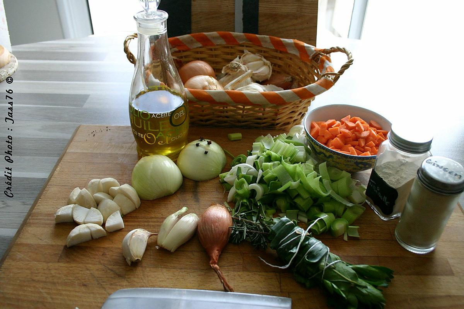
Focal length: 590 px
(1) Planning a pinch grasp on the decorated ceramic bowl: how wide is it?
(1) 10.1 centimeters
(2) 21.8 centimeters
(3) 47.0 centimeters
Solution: (1) 10.1 centimeters
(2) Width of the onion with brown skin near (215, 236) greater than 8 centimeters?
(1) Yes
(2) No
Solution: (2) No
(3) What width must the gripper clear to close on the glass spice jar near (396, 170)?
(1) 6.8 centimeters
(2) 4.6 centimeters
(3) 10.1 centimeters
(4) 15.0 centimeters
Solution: (2) 4.6 centimeters
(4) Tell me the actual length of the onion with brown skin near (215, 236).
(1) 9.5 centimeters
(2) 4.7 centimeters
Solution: (1) 9.5 centimeters
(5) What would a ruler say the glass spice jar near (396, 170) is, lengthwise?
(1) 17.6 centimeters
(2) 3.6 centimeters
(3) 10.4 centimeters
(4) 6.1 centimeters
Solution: (3) 10.4 centimeters
